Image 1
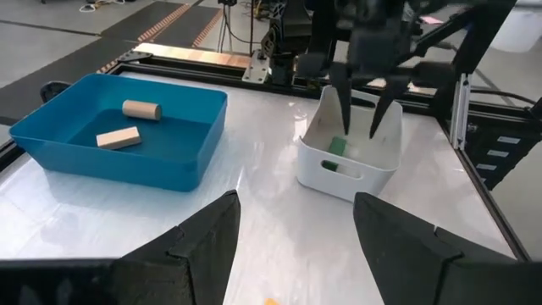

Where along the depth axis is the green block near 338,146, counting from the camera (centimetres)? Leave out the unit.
48.0
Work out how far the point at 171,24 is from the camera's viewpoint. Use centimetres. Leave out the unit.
311.7
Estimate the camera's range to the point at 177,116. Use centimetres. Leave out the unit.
50.9
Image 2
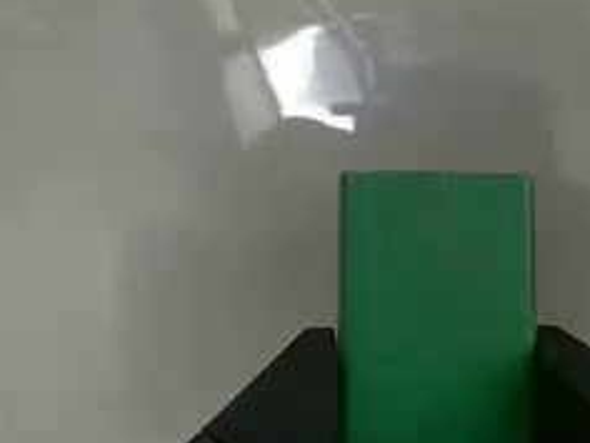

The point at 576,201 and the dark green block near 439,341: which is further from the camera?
point at 576,201
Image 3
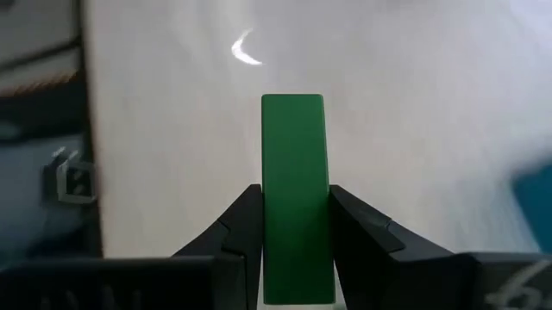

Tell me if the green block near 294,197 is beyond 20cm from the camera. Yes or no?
no
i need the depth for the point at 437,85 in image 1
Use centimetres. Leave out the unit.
32.0
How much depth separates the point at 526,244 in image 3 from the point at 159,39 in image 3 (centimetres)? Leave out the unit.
10.9
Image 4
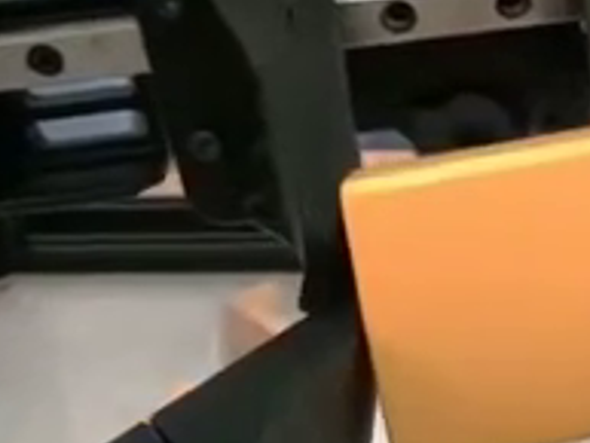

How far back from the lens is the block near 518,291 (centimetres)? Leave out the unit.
9.1
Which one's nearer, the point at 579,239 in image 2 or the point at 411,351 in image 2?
point at 411,351 in image 2
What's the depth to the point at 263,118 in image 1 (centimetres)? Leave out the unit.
54.5
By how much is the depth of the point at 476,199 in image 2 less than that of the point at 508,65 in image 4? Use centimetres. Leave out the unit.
7.7
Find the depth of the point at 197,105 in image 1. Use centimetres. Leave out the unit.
49.3
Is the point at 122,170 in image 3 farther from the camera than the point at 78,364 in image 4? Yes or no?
no
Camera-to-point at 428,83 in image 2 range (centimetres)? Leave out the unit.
13.1
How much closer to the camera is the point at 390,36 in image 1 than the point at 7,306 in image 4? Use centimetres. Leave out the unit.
33.3
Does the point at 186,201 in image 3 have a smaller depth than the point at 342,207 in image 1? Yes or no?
yes
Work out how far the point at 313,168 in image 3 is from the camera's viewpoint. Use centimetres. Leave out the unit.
9.8
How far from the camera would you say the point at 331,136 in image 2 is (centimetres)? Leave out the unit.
13.4
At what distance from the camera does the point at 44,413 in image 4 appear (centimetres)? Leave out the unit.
51.8
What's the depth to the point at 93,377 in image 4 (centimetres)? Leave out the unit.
54.2
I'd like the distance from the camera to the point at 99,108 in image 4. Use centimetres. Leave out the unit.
19.2
